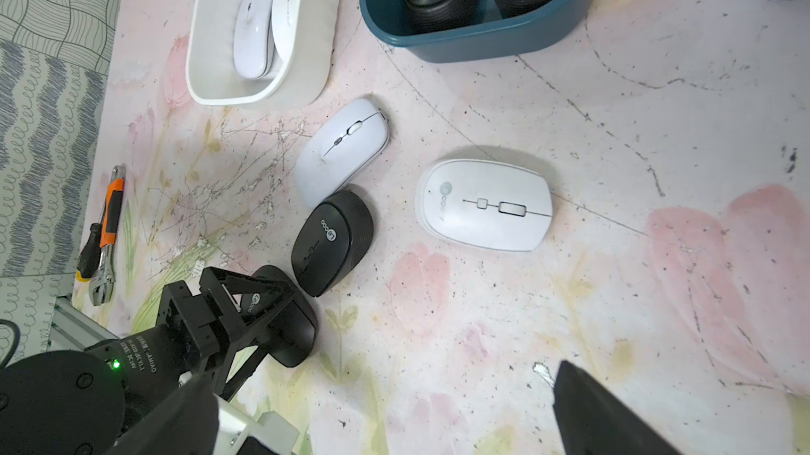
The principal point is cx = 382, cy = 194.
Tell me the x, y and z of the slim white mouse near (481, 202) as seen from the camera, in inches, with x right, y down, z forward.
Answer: (2.7, 0.3, 9.5)
